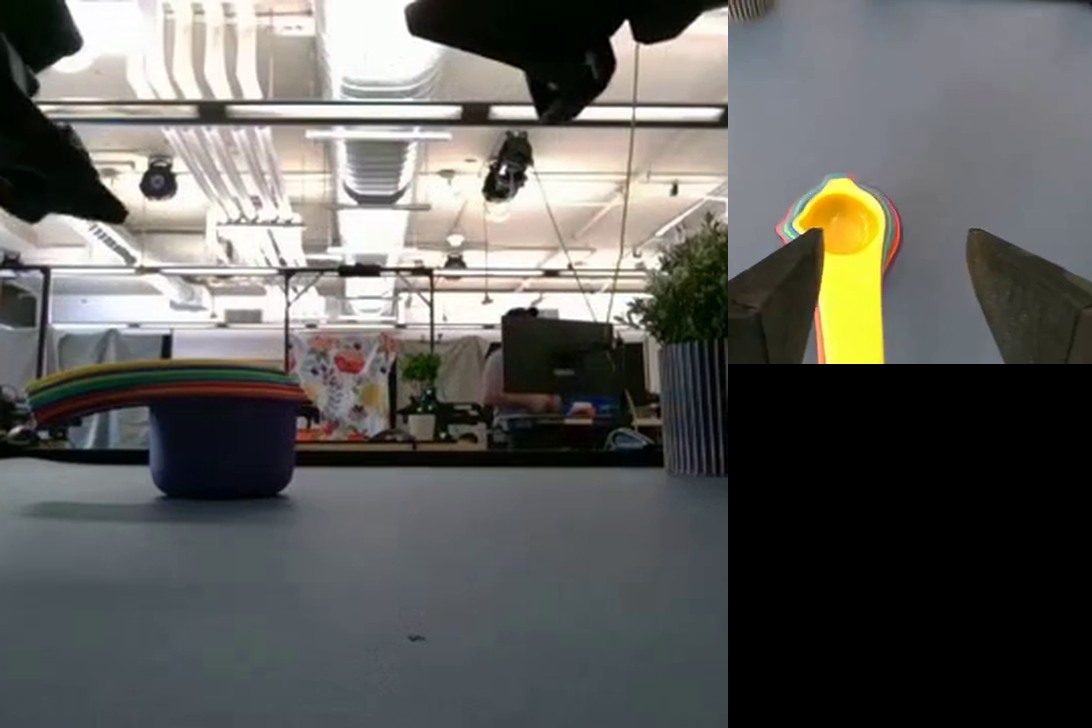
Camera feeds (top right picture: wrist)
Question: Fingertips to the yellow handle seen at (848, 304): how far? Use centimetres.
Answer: 10.4 centimetres

